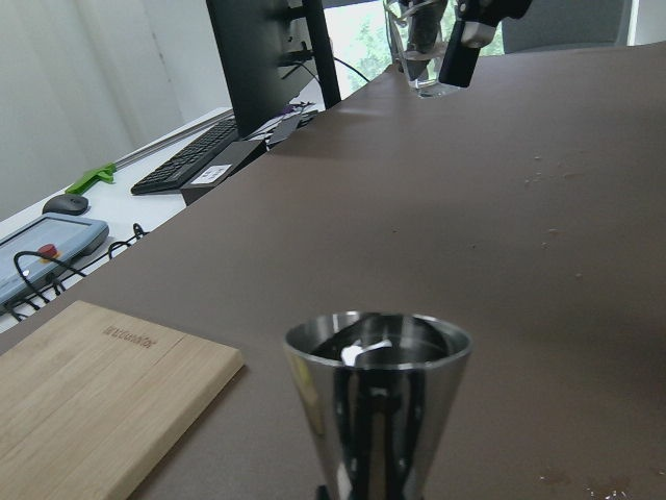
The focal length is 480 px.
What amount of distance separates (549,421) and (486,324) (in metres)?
0.101

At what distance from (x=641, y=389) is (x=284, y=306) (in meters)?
0.298

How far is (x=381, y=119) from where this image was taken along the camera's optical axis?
35.57 inches

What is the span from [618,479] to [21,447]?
0.408 meters

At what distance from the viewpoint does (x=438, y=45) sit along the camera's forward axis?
0.304 meters

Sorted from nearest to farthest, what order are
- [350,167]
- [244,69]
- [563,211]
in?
[563,211]
[350,167]
[244,69]

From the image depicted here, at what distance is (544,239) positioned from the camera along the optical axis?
48.3 centimetres

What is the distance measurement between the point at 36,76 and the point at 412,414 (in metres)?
2.824

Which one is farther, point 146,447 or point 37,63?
point 37,63

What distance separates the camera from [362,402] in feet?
0.335

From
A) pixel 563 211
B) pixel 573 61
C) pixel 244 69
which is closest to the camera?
pixel 563 211

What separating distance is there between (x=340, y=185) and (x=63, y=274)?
517mm

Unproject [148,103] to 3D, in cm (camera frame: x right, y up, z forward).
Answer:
(-88.7, 71.4, 231.7)

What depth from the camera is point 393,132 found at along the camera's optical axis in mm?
830

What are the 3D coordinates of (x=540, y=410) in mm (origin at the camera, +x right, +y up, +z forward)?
(137, -105, 321)

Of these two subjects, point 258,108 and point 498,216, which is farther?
point 258,108

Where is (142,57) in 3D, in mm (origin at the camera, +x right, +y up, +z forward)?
(-865, 880, 2183)

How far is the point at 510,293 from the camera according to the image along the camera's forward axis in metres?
0.426

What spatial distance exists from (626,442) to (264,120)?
2.625 feet

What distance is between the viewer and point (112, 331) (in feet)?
1.526

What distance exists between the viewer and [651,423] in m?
0.298

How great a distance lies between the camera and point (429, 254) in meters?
0.500

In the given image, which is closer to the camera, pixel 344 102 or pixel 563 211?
pixel 563 211
